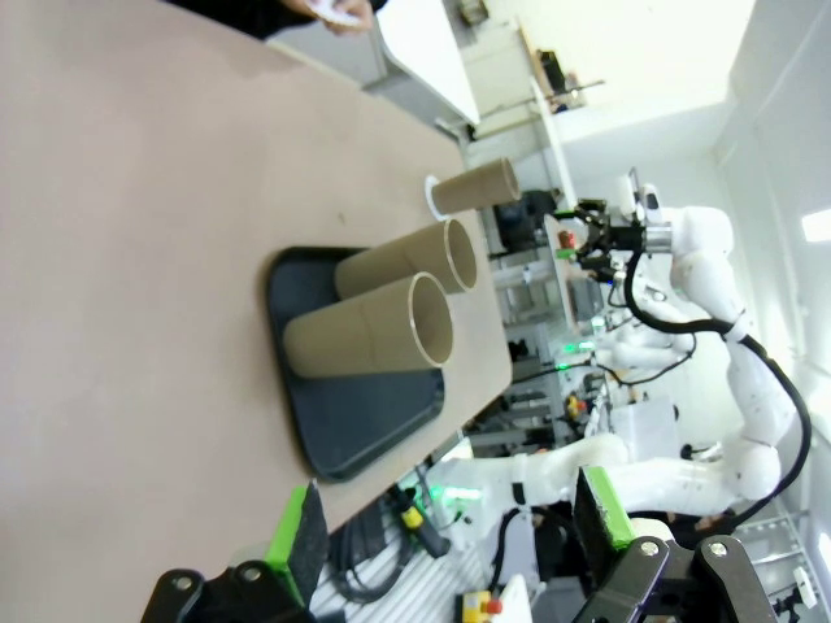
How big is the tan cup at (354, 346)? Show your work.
Actual span: about 16.7 cm
Opposite edges: (293, 369), (449, 312)
Apparent span = sqrt((449 - 293)^2 + (369 - 312)^2) = 166 px
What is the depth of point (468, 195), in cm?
85.9
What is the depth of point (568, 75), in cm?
431.3
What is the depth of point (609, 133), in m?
3.52
